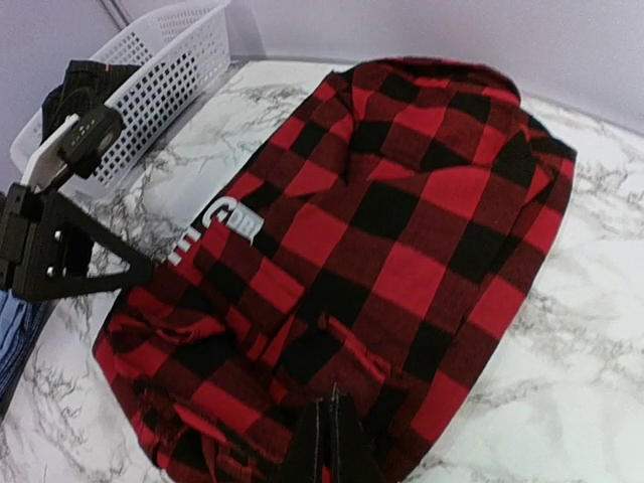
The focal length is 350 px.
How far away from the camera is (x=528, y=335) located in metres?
0.194

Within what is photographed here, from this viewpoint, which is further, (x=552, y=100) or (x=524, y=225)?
(x=552, y=100)

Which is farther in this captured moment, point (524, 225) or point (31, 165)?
point (524, 225)

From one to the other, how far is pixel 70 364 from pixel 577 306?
45.0 centimetres

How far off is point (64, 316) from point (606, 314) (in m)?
0.507

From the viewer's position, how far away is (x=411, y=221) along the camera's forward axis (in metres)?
0.235

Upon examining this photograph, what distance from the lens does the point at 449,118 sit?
10.98 inches

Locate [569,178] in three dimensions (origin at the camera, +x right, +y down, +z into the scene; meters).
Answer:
(0.209, -0.049, 0.227)

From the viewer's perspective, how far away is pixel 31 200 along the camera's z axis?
0.160 meters

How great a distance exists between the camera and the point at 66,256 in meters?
0.194

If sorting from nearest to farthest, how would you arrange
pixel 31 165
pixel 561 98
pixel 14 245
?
pixel 14 245 < pixel 31 165 < pixel 561 98

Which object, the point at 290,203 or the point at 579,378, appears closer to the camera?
the point at 579,378

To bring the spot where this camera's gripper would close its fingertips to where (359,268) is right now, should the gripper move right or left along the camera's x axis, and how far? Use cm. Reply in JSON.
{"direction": "right", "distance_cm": 2.9}

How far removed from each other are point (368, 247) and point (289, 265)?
5.7 centimetres

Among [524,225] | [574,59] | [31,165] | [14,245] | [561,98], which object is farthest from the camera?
[561,98]

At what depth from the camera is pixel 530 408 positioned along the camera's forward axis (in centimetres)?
17.1

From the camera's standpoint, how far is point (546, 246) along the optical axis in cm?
21.3

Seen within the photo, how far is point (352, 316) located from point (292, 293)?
0.137 ft

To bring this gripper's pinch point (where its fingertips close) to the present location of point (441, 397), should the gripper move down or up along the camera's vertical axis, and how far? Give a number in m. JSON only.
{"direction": "down", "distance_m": 0.043}

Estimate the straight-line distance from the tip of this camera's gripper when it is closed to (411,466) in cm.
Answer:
11.9

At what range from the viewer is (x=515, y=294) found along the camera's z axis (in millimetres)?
202

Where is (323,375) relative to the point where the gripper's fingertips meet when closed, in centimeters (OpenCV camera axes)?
(0.4, 2.6, 9.4)

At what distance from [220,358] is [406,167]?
20.4cm

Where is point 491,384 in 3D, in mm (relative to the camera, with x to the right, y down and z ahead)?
(113, 92, 187)

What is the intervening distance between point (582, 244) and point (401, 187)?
151mm

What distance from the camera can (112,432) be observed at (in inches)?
9.19

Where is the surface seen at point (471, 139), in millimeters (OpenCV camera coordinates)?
(137, -86, 271)
